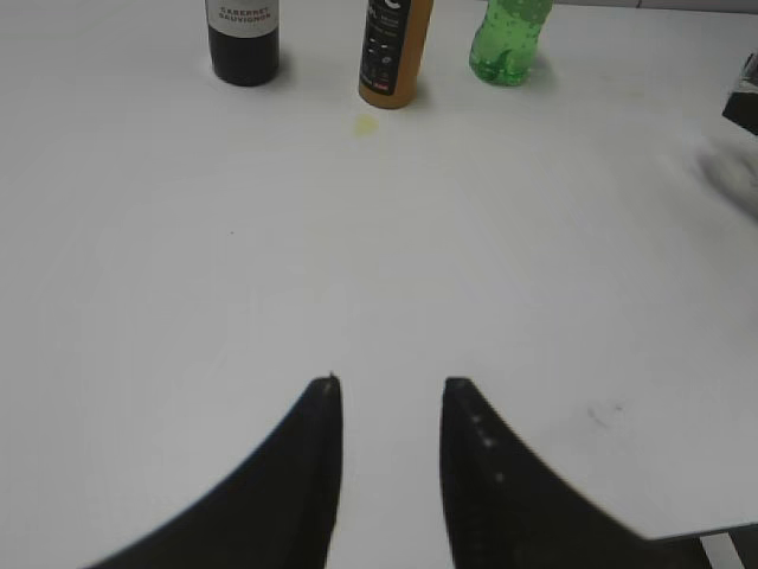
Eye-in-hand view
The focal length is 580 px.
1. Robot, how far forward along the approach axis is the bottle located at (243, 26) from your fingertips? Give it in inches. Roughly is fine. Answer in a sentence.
The axial distance from the jaws to the bottle located at (243, 26) is 16in.
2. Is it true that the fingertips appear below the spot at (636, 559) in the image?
No.
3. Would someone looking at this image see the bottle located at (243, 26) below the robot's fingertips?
No.
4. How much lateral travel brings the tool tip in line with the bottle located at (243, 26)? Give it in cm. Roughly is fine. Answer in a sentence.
With respect to the gripper tips, the lateral displacement of the bottle located at (243, 26) is 12cm left.
